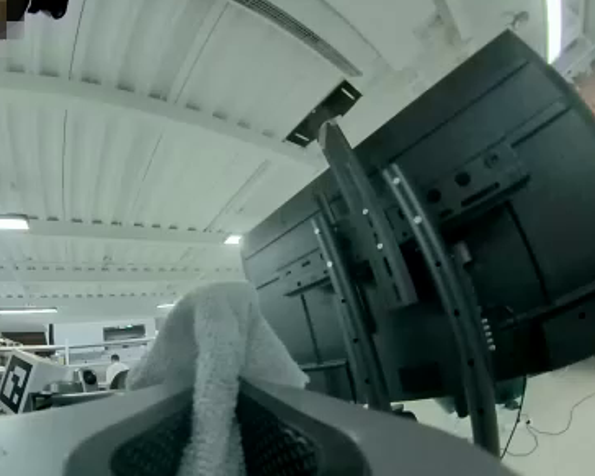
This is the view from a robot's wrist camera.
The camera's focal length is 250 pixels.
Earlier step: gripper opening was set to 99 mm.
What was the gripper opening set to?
The gripper opening was set to 99 mm.
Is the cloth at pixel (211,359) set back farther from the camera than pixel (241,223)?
Nope
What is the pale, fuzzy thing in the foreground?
It looks like a cloth or towel.
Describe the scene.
This is a tilted, wide-angle view of a large indoor room with a pale ceiling and bright lights. The back of a big dark screen on a mount fills the right side, and a light fuzzy cloth hangs over something in the foreground. People and a black-and-white marker are visible at the lower left.
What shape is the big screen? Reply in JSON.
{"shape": "rectangular"}
